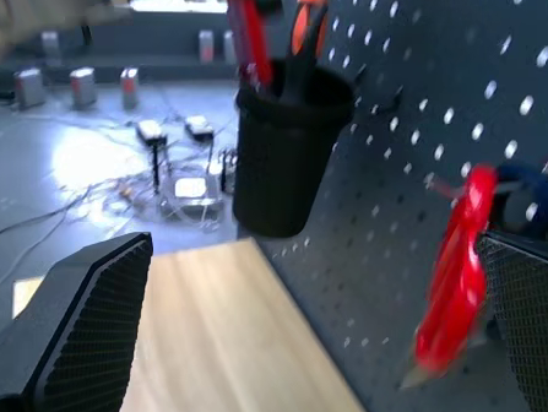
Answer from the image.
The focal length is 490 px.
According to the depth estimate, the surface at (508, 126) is 249 millimetres from the camera.
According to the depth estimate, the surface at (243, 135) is 354 millimetres from the camera.
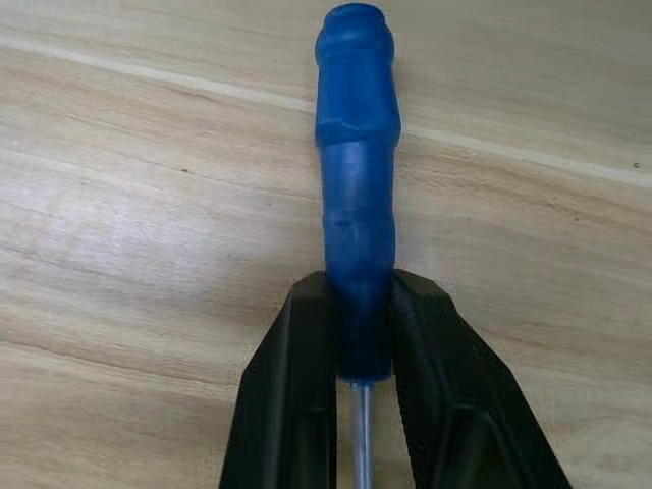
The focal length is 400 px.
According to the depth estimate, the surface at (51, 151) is 108 millimetres from the camera.
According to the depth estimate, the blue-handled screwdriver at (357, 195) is 93 millimetres from the camera.
